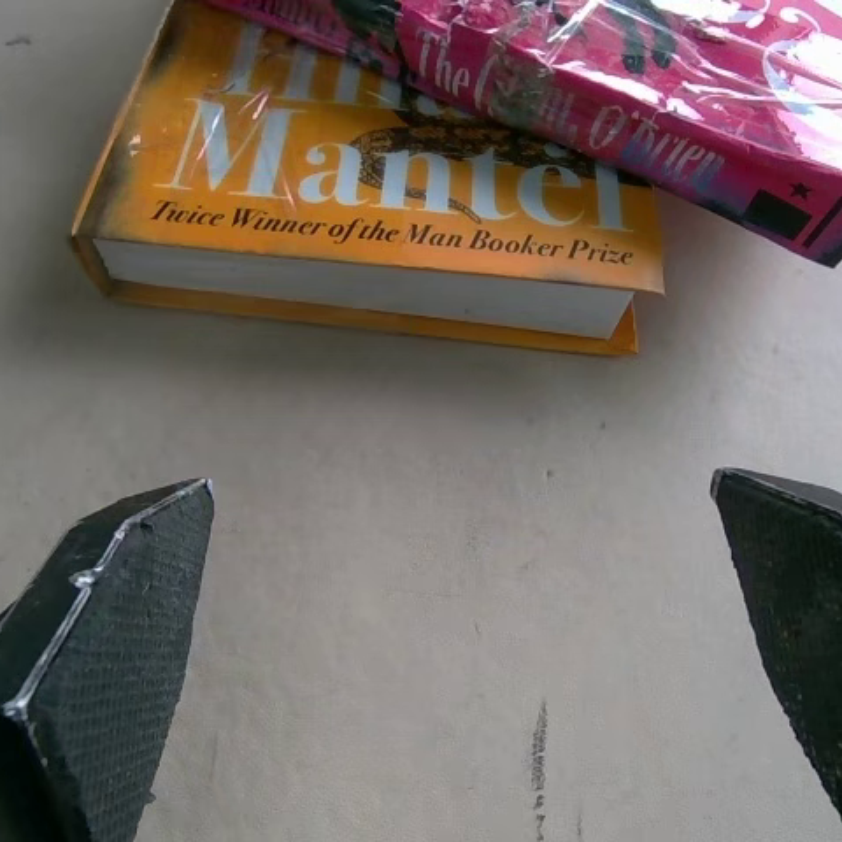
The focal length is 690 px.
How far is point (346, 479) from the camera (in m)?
0.162
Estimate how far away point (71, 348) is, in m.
0.172
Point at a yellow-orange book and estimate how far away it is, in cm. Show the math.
Location: (274, 179)
Opposite edges: (113, 132), (636, 340)
Size in the image = √((636 - 113)² + (340 - 132)²) = 563 px
Real size ≈ 15.2 cm
Depth = focal length · real size / size in the image = 690 · 15.2 / 563 = 18.6 cm
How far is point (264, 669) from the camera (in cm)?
14.1
